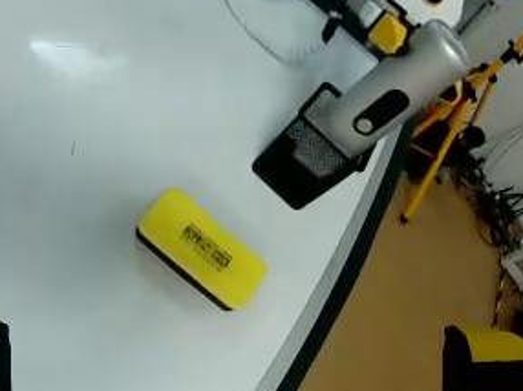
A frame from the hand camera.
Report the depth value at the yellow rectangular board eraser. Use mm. Depth: 305 millimetres.
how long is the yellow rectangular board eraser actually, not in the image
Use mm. Maybe 109 millimetres.
